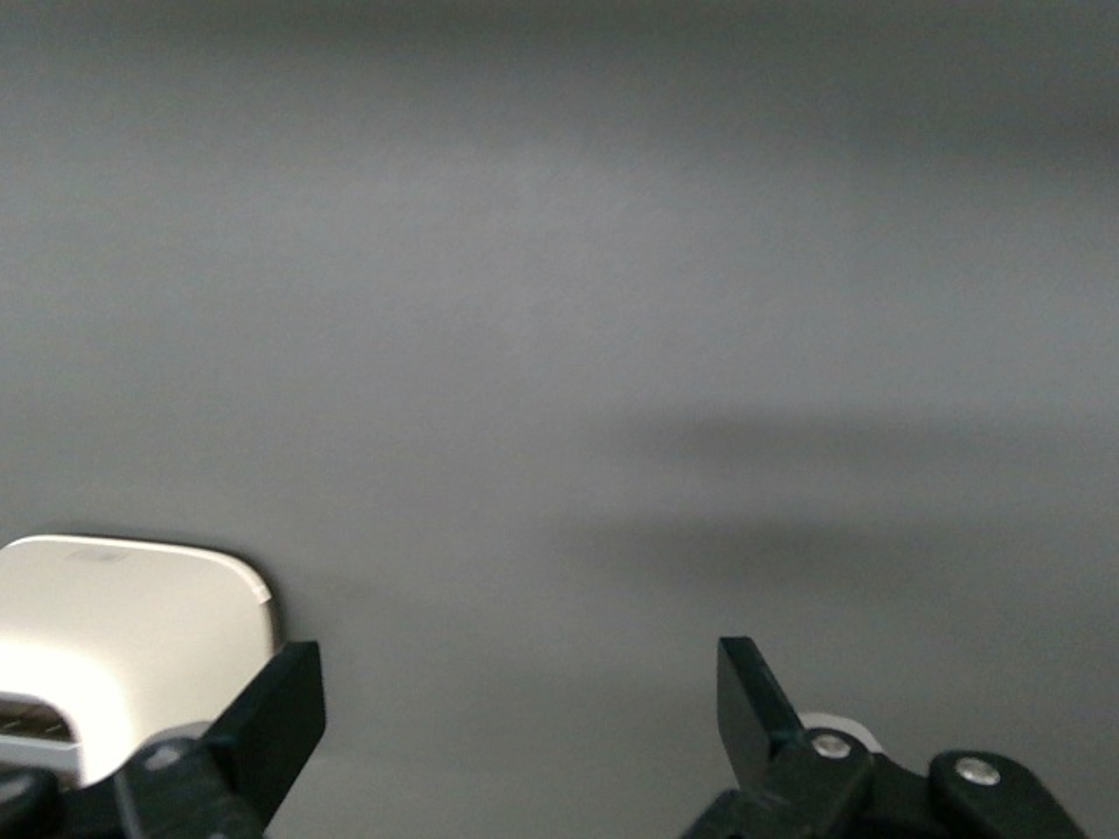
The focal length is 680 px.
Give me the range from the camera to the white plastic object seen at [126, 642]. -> 392 millimetres
